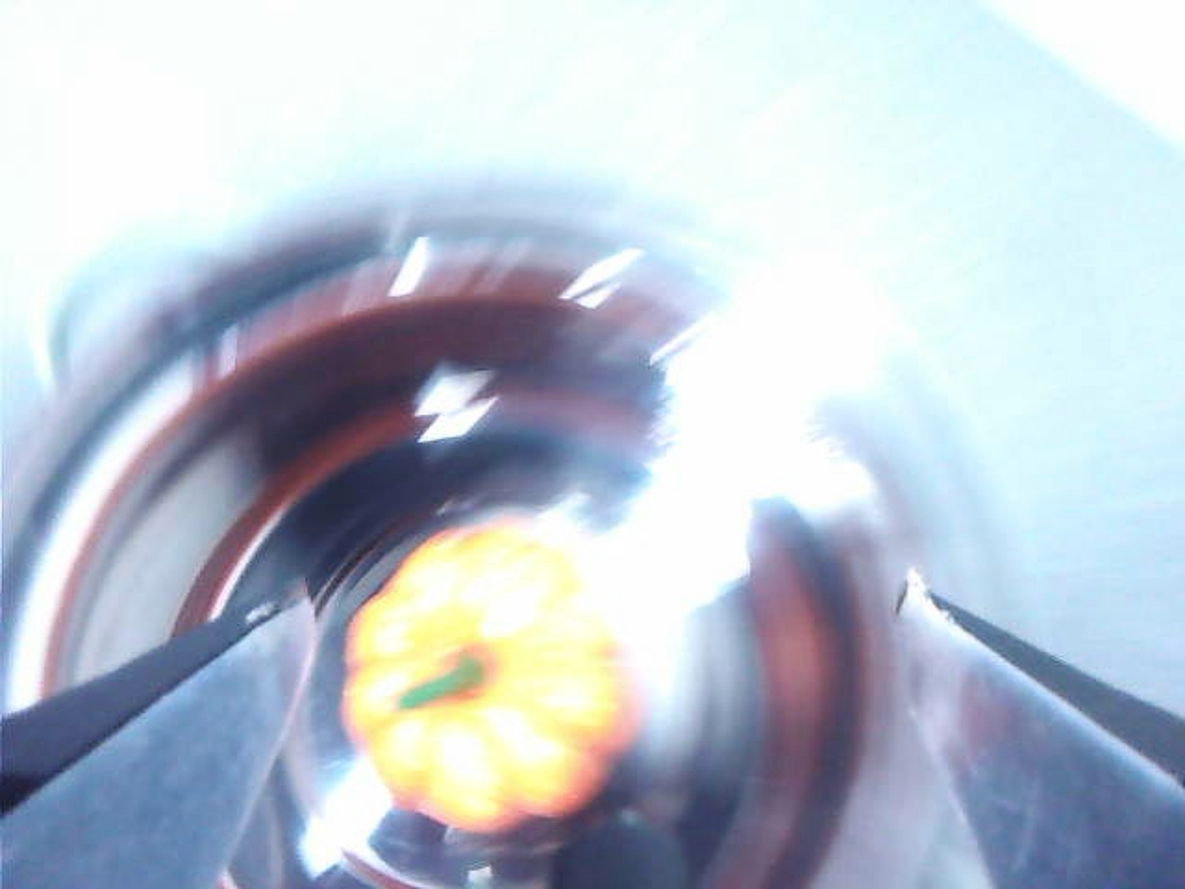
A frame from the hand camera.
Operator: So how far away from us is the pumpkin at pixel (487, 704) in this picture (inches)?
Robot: ~8.9 inches
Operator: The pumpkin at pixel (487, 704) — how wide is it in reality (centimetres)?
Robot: ~7.5 centimetres
